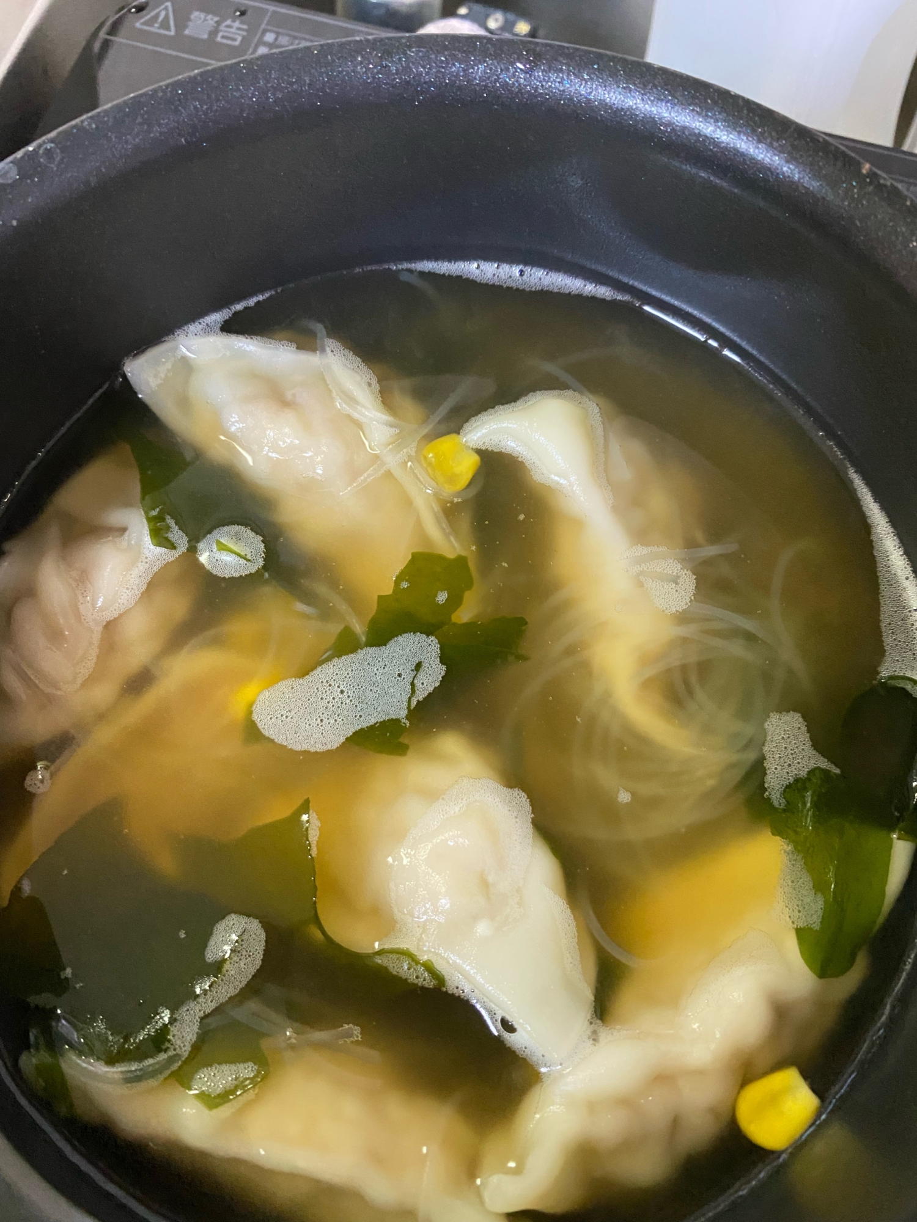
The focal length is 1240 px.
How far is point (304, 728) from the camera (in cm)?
18.9
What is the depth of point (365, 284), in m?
0.220
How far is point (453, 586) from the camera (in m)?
0.198
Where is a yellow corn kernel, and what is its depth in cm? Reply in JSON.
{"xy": [776, 1108], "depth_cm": 17.4}
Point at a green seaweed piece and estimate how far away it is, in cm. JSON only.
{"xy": [836, 863], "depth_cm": 18.1}
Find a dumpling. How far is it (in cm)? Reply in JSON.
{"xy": [629, 627], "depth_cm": 19.9}
